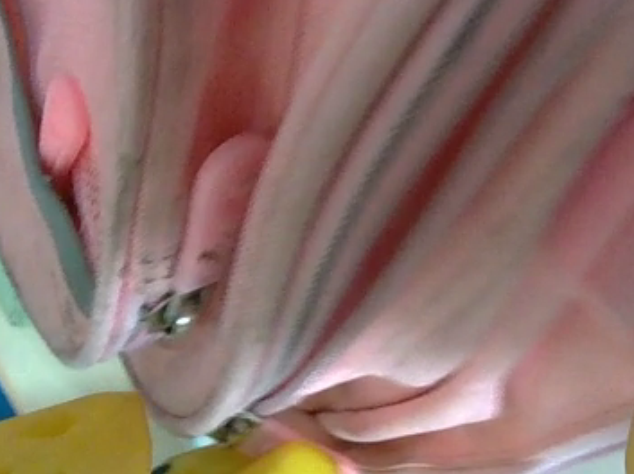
Camera-wise, point (631, 383) or point (0, 469), which is closer? Answer in JSON. Answer: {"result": "point (0, 469)"}
Could you check which is nearer to the camera, point (42, 397) or point (79, 435)? Answer in JSON. Answer: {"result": "point (79, 435)"}
Which of the two, point (633, 451) or point (0, 349), is further from the camera? Answer in JSON. Answer: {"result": "point (0, 349)"}
depth from camera for point (8, 356)
I need it in metres. Answer in JSON. Answer: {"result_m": 0.809}
So how far is point (631, 383) from point (0, 469) (metres)? Answer in JSON. Answer: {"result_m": 0.086}
Please determine how far apart point (0, 349) and point (8, 356) are. I need it in metres. Answer in JSON. Answer: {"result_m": 0.011}
